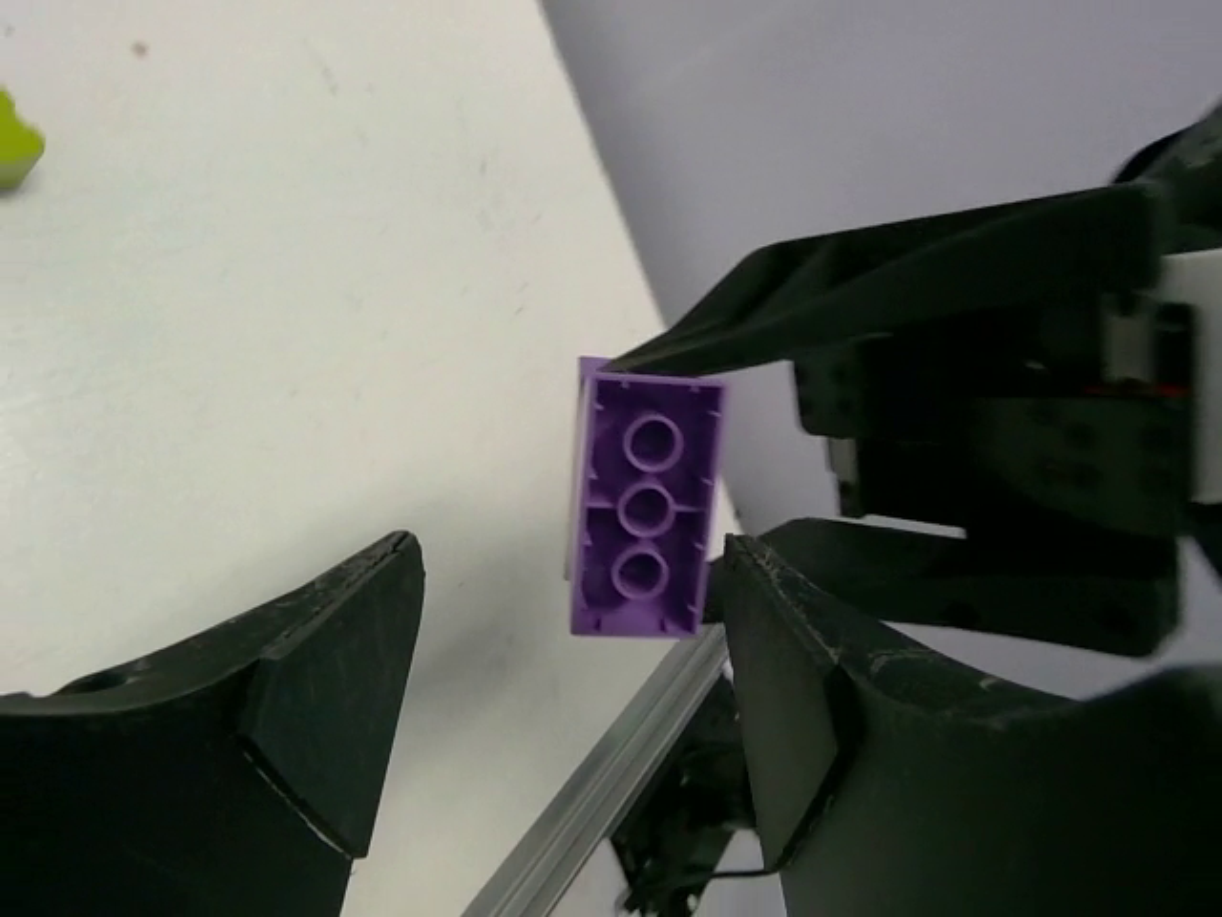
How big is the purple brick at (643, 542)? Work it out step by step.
True span ≈ 6.3 cm
Opposite edges: (638, 634), (653, 376)
Apparent span = sqrt((653 - 638)^2 + (634 - 376)^2) = 258 px
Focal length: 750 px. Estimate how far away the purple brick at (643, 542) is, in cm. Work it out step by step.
Depth = focal length * true span / apparent span = 750 * 6.3 / 258 = 18.3 cm
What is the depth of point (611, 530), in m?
0.178
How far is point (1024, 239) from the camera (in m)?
0.159
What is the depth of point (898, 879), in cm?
6.7
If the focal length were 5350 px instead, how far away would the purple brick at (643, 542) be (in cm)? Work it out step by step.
Depth = focal length * true span / apparent span = 5350 * 6.3 / 258 = 130.6 cm
